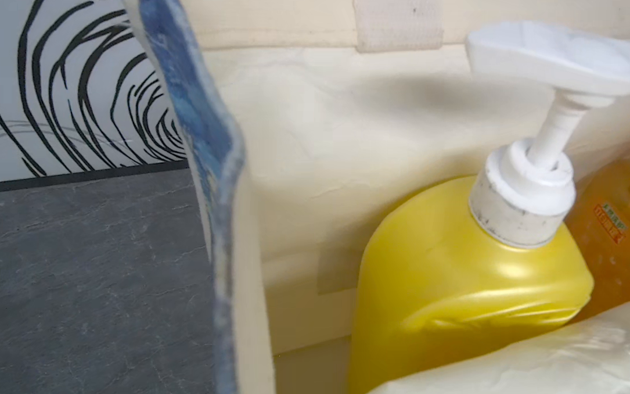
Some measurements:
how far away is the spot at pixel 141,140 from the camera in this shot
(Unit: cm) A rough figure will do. 51 cm
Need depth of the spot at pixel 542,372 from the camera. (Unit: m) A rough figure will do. 0.10 m
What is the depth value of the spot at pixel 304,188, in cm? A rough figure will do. 17 cm
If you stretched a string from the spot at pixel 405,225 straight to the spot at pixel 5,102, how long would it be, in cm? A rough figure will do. 44 cm
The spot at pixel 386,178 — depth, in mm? 180 mm
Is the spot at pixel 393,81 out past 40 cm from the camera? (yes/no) no
